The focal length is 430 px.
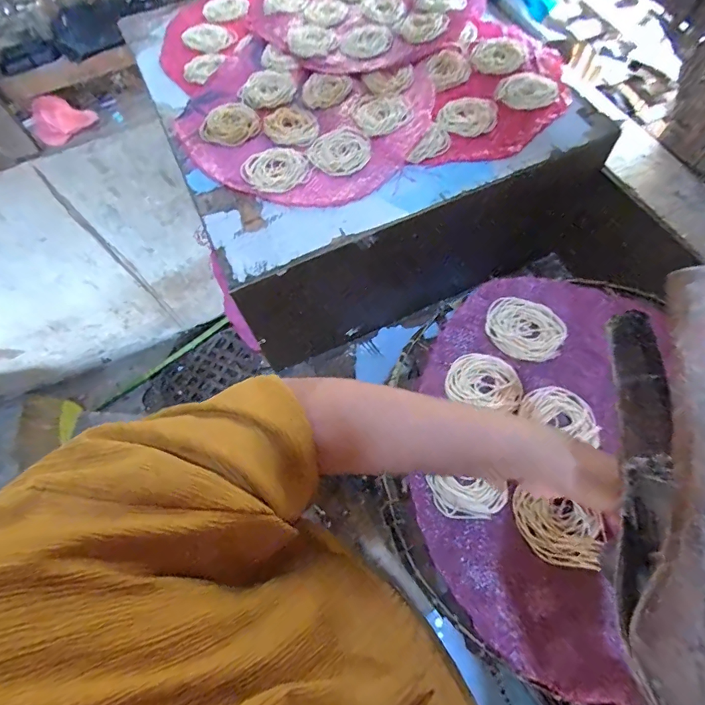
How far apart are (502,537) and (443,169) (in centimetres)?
41.5

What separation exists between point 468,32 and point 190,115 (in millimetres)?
420

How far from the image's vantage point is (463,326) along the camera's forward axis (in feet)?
1.511

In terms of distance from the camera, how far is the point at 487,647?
0.335 metres

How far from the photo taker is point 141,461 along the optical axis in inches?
8.56

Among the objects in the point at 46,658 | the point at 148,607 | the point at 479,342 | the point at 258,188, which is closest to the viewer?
the point at 46,658

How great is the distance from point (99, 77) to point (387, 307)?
806 mm

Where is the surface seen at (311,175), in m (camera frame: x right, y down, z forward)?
(-0.052, -0.220, 0.531)

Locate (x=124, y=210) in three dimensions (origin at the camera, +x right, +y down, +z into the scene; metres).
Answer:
(-0.567, -0.353, 1.060)

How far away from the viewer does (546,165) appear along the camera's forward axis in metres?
0.530

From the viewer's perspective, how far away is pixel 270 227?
1.645 feet

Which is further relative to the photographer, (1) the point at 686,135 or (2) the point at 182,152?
(1) the point at 686,135

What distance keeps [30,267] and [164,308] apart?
1.313 feet

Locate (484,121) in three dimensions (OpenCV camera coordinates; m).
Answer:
(0.171, -0.297, 0.549)

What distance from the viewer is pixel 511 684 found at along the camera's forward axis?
49.5cm

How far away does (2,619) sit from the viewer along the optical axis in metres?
0.158

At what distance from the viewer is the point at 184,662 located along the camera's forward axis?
0.607 ft

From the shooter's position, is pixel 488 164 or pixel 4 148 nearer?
pixel 488 164

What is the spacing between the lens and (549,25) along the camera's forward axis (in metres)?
0.859

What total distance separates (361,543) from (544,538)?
0.267 m

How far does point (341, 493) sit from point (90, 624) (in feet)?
1.449

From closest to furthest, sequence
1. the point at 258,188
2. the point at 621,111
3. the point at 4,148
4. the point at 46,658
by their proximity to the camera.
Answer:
the point at 46,658 → the point at 258,188 → the point at 621,111 → the point at 4,148

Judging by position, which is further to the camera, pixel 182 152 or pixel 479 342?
pixel 182 152
